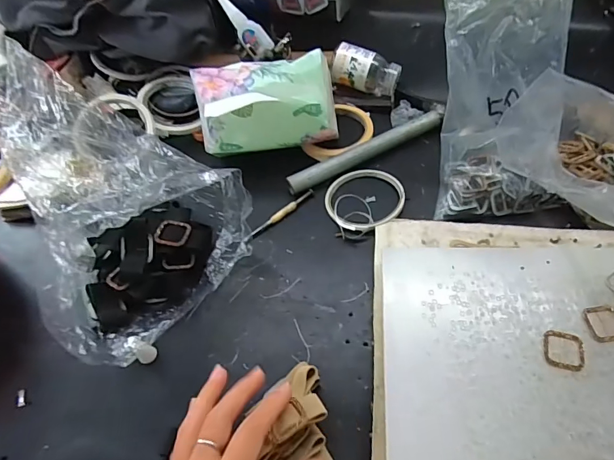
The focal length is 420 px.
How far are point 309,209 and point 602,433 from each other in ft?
1.042

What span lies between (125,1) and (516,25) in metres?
0.417

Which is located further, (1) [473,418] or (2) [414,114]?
(2) [414,114]

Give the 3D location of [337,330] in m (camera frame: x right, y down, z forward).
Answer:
(0.027, 0.089, 0.368)

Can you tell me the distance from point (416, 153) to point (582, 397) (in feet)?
1.026

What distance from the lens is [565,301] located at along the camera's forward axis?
0.308 metres

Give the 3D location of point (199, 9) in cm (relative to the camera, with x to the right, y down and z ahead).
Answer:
(-12.3, -25.8, 50.3)

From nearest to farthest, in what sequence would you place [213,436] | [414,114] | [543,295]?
1. [213,436]
2. [543,295]
3. [414,114]

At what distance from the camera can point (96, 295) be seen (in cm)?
39.6

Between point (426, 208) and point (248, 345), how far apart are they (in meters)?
0.230

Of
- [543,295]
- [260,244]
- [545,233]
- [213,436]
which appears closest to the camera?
[213,436]

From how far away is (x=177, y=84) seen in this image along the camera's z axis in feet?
1.846

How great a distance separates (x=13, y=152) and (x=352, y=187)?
30.7 cm

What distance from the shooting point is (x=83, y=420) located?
1.144ft

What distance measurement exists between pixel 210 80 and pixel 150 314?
0.805 feet

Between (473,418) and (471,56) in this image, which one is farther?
(471,56)

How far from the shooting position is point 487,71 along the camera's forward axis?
37.1 centimetres

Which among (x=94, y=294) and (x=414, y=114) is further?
(x=414, y=114)

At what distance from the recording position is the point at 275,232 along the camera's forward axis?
441 millimetres

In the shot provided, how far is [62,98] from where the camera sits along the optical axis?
38.2 cm

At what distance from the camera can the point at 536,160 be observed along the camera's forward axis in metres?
0.387

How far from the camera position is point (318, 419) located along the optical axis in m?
0.285

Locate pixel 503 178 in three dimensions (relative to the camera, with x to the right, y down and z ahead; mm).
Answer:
(204, -54, 411)
